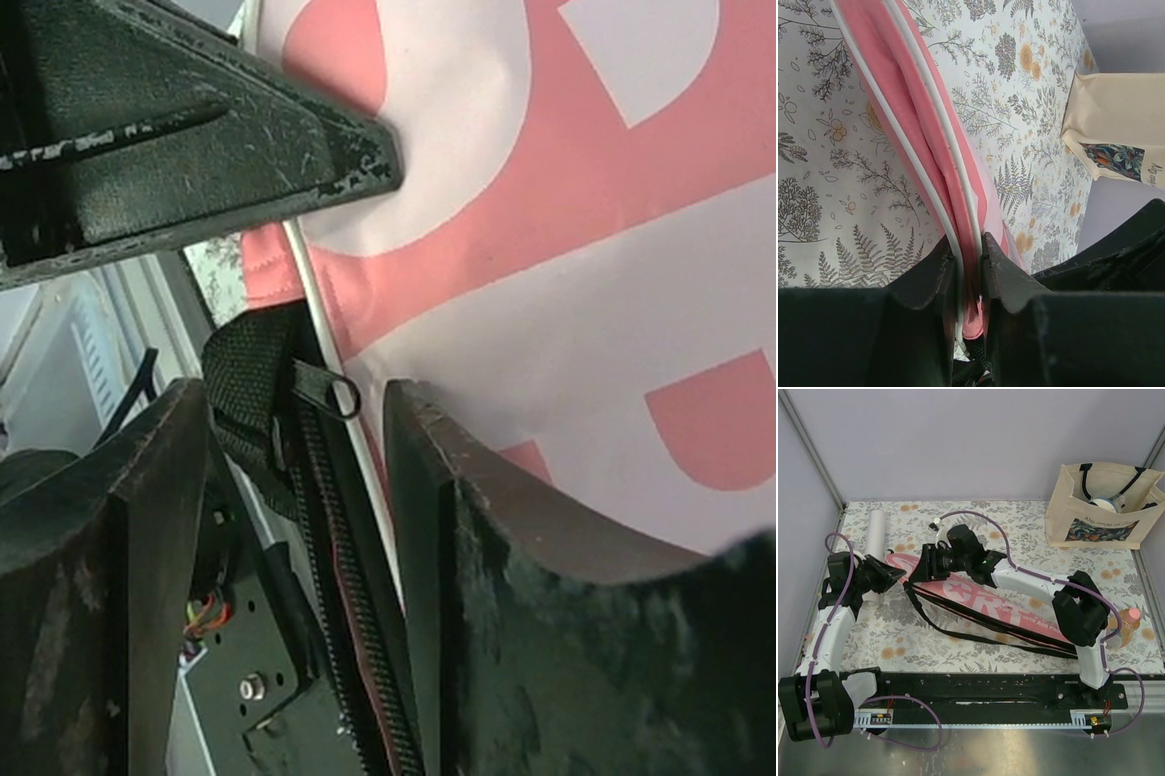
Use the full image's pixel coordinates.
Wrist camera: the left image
Operator: Tell me how much farther the gripper must advance to line up with the black strap located at (251, 379).
Robot: about 1.4 centimeters
Operator: lateral offset of the black strap located at (251, 379) from the gripper fingers?
Robot: left by 0.8 centimeters
